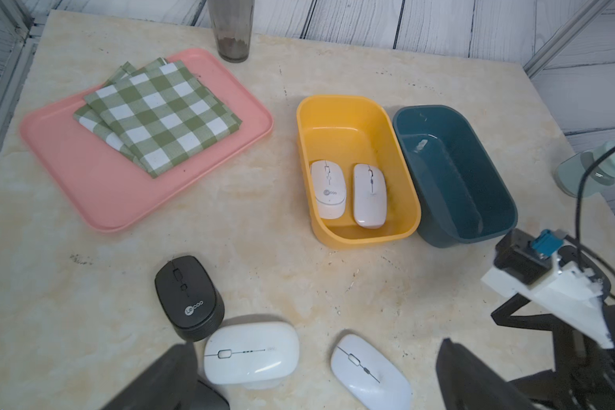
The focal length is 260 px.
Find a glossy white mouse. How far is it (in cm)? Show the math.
Pixel: (251, 352)
Opposite edges: (204, 357), (298, 348)
Size in the image = √((298 - 204)² + (357 - 348)²) = 94 px
Real size ≈ 10.9 cm
Depth = focal length × real size / size in the image = 260 × 10.9 / 94 = 30.1 cm
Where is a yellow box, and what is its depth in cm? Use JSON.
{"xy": [346, 134], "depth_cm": 48.6}
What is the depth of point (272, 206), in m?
0.400
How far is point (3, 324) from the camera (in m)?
0.277
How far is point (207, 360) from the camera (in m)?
0.301
